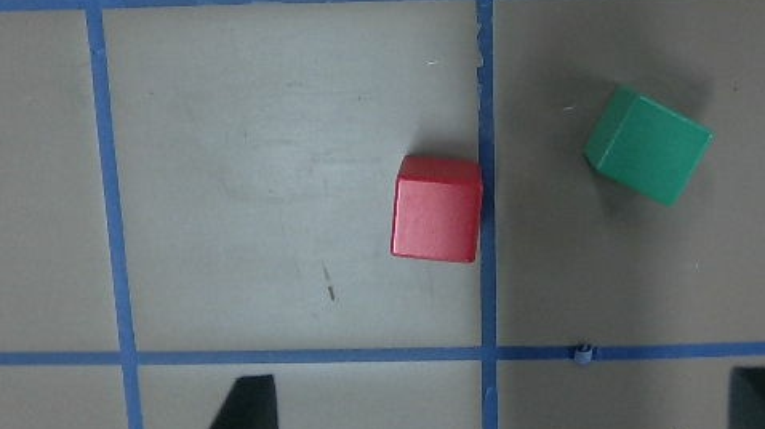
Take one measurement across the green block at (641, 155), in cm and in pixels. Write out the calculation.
Real size ≈ 4.9 cm
Endpoints: (626, 185), (667, 107)
Size in pixels = sqrt((667 - 626)^2 + (185 - 107)^2) = 88 px
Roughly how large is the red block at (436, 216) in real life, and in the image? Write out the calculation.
Real size ≈ 6.2 cm
Endpoints: (433, 260), (441, 159)
Size in pixels = sqrt((441 - 433)^2 + (260 - 159)^2) = 101 px
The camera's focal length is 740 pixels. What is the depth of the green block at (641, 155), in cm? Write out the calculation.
Distance from the camera = focal length * real size / size in pixels = 740 * 4.9 / 88 = 41.2 cm
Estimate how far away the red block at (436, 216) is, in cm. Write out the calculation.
Distance from the camera = focal length * real size / size in pixels = 740 * 6.2 / 101 = 45.4 cm
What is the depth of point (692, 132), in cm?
40.8
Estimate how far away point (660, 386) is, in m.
0.49
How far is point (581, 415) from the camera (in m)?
0.50
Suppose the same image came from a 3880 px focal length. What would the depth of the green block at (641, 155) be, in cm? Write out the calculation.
Distance from the camera = focal length * real size / size in pixels = 3880 * 4.9 / 88 = 216.0 cm
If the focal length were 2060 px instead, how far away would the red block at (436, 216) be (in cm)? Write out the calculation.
Distance from the camera = focal length * real size / size in pixels = 2060 * 6.2 / 101 = 126.5 cm
